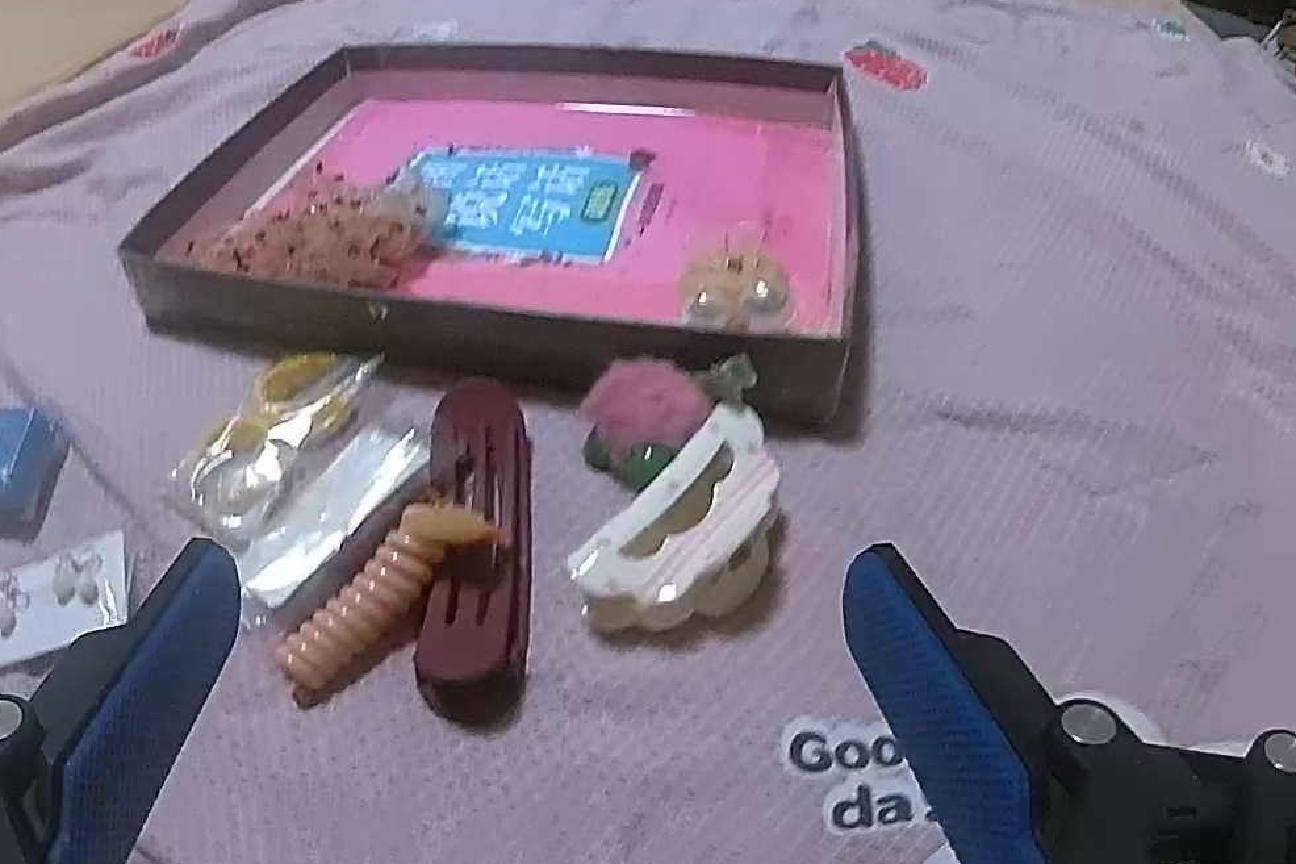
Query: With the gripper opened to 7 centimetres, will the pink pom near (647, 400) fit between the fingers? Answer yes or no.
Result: Yes
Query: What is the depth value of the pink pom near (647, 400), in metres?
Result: 0.246 metres
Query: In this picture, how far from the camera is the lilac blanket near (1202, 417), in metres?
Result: 0.235 metres
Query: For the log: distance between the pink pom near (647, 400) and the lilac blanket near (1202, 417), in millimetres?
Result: 225 millimetres
